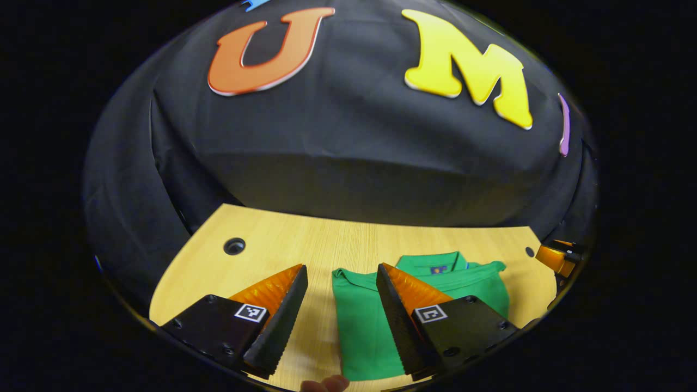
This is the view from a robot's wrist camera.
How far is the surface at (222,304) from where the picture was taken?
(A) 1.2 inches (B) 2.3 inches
B
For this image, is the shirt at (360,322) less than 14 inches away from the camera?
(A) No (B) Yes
B
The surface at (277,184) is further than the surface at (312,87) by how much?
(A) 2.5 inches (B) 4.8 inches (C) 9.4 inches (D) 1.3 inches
B
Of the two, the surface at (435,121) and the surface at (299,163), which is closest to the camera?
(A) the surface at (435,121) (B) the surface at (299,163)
A
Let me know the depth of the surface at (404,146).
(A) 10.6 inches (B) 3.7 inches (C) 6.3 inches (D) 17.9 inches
A
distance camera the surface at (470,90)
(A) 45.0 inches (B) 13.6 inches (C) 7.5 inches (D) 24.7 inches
C
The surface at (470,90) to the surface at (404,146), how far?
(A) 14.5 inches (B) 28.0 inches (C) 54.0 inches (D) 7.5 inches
D
